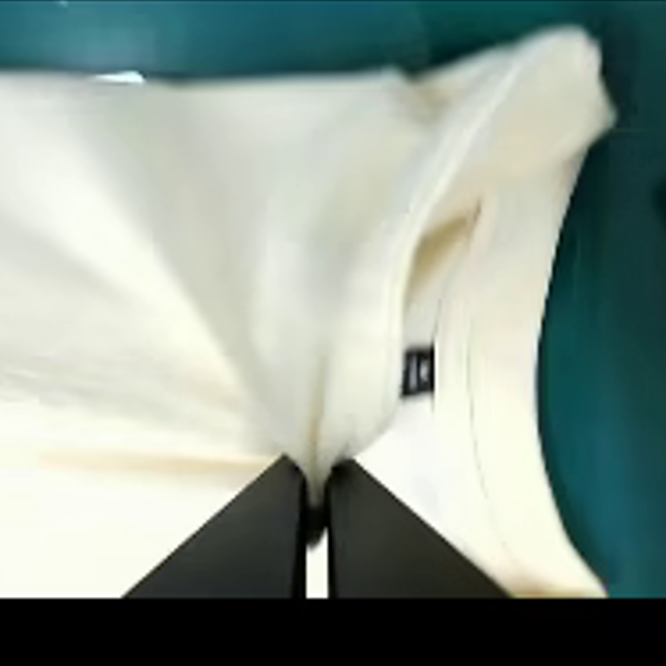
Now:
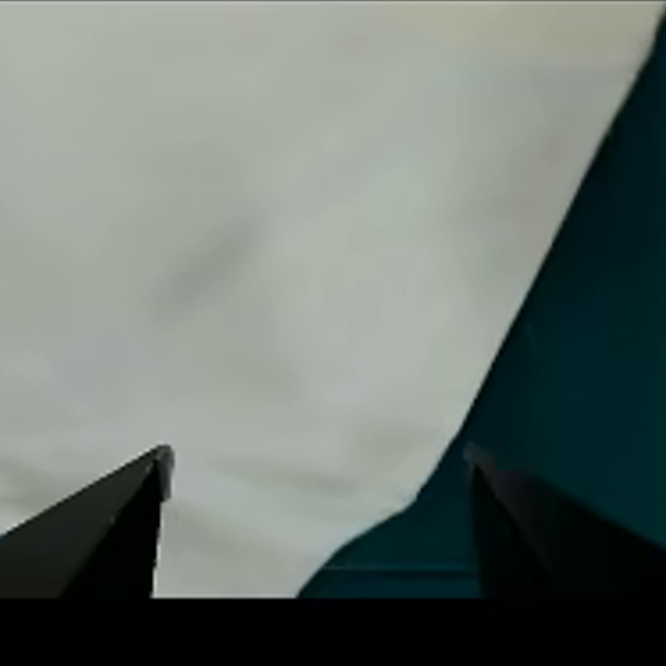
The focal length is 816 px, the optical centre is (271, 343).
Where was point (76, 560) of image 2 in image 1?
on the gripper
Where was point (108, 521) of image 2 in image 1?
on the gripper
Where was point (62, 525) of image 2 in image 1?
on the gripper
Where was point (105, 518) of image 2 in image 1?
on the gripper
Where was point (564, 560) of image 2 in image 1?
on the gripper
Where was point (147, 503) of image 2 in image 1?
on the gripper
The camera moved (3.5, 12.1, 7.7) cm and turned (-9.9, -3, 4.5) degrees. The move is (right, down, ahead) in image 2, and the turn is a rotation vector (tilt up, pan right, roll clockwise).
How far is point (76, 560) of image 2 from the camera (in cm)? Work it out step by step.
Match in image 1: it moves with the camera, so can't triangulate
Depth: about 11.4 cm
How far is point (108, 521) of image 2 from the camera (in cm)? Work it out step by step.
Match in image 1: it moves with the camera, so can't triangulate
Depth: about 12.7 cm
